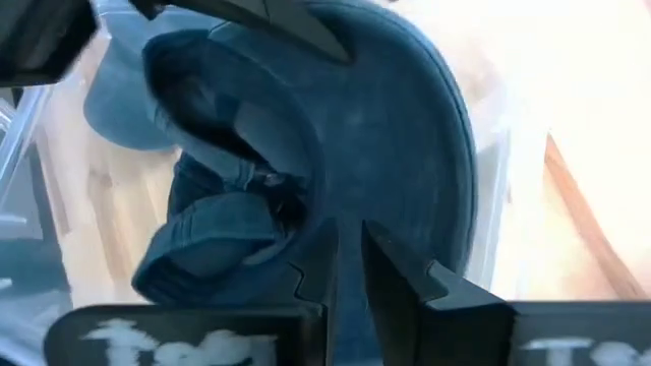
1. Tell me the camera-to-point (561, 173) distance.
0.232 metres
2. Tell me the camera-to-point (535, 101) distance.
0.240 metres
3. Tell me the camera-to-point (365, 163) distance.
0.150 metres
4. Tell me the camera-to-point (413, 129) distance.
0.131 metres
